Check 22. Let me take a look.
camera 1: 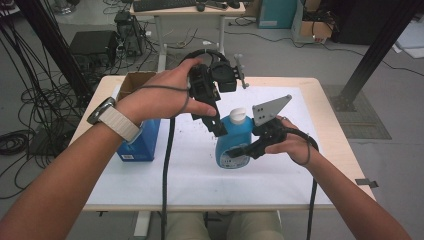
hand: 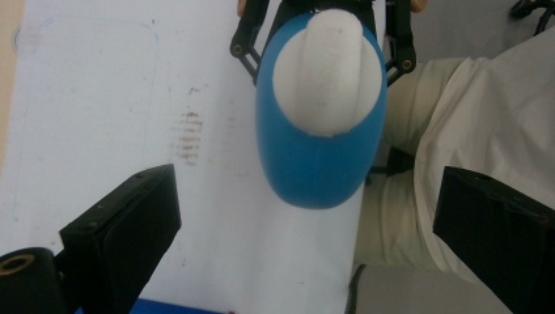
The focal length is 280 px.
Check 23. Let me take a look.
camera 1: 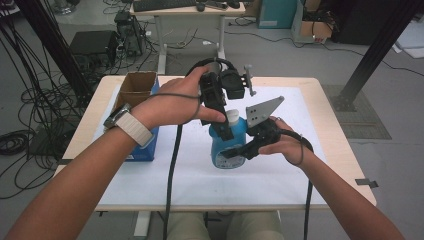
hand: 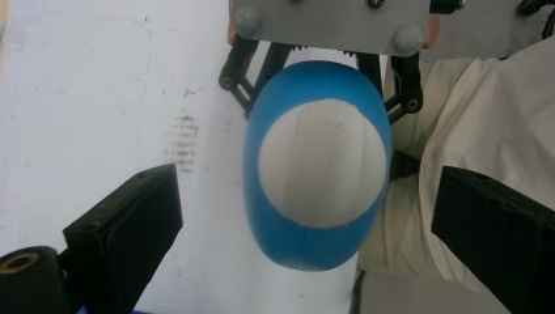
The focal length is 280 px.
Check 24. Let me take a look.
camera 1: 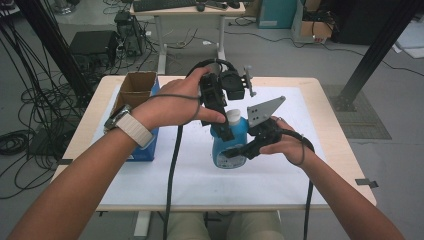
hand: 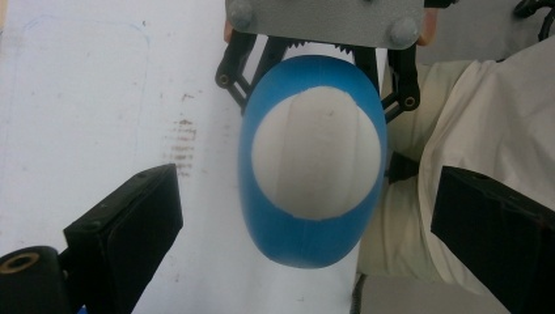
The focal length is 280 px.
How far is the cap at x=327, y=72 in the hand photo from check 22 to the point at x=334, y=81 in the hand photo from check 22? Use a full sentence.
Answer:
The point at x=334, y=81 in the hand photo from check 22 lies at a distance from the cap at x=327, y=72 in the hand photo from check 22 of about 0.3 centimeters.
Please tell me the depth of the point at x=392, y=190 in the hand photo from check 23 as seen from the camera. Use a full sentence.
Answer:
The image puts the point at x=392, y=190 in the hand photo from check 23 at a depth of 52.2 centimeters.
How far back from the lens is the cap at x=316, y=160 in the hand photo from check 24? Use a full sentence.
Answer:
The distance from the camera to the cap at x=316, y=160 in the hand photo from check 24 comes out to 8.3 centimeters.
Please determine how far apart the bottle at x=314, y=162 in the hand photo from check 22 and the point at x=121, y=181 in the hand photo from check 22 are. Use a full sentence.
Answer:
The Euclidean distance from the bottle at x=314, y=162 in the hand photo from check 22 to the point at x=121, y=181 in the hand photo from check 22 measures 36.2 centimeters.
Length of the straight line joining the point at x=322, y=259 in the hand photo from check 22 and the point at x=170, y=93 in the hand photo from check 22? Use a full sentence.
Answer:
The 3D distance between the point at x=322, y=259 in the hand photo from check 22 and the point at x=170, y=93 in the hand photo from check 22 comes to 30.2 centimeters.
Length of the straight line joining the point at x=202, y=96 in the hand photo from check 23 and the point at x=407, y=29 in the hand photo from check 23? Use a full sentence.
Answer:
Measured in 3D, the distance from the point at x=202, y=96 in the hand photo from check 23 to the point at x=407, y=29 in the hand photo from check 23 is 29.6 centimeters.
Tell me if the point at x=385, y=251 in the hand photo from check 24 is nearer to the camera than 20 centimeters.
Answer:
nope
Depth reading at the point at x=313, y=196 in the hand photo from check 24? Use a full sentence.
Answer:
The distance from the camera to the point at x=313, y=196 in the hand photo from check 24 is 8.7 centimeters.
